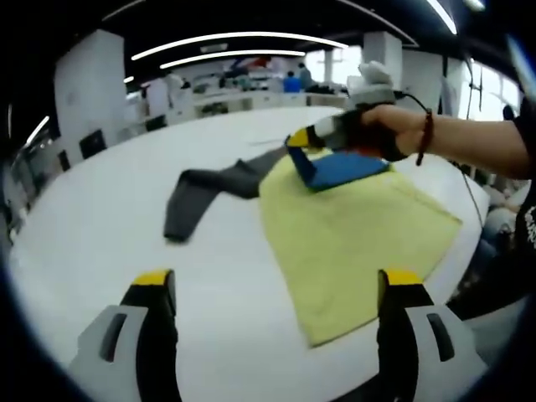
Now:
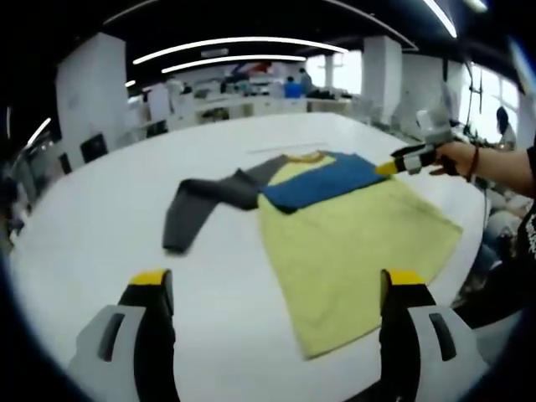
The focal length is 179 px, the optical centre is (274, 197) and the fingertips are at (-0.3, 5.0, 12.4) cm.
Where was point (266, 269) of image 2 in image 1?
[268, 257]
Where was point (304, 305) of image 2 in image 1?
[306, 293]
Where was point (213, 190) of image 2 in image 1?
[214, 180]
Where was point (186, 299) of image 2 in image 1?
[188, 287]
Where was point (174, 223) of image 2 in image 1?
[175, 213]
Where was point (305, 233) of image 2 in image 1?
[306, 222]
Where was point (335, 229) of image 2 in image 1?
[335, 218]
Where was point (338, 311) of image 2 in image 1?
[339, 300]
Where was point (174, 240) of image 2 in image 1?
[175, 229]
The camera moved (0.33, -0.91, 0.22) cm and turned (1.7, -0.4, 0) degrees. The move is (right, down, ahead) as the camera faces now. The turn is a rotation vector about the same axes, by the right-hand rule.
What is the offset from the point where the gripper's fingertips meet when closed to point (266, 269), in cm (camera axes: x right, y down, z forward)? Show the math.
In image 1: (268, 257)
Lens distortion: small
Without the rotation = (268, 257) rotated by (-1.7, 0.4, 0) degrees = (269, 263)
Disparity in y = 263 - 269 = -6 px, too small to triangulate
Depth by eye ~ 20.9 cm
Right of the camera ~ -1.0 cm
Down from the camera ~ 9.0 cm
Offset = (right, down, depth) - fingertips = (-1.0, 9.0, 20.9) - (-0.3, 5.0, 12.4) = (-0.7, 4.0, 8.5) cm
Would the fingertips close on that exact spot? no
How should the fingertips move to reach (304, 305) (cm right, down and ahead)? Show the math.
In image 1: (306, 293)
Lens distortion: too large to triangulate
Depth by eye ~ 16.7 cm
Right of the camera ~ 3.2 cm
Down from the camera ~ 11.8 cm
Offset = (right, down, depth) - fingertips = (3.2, 11.8, 16.7) - (-0.3, 5.0, 12.4) = (3.5, 6.8, 4.3) cm
Would the fingertips close on that exact spot? no
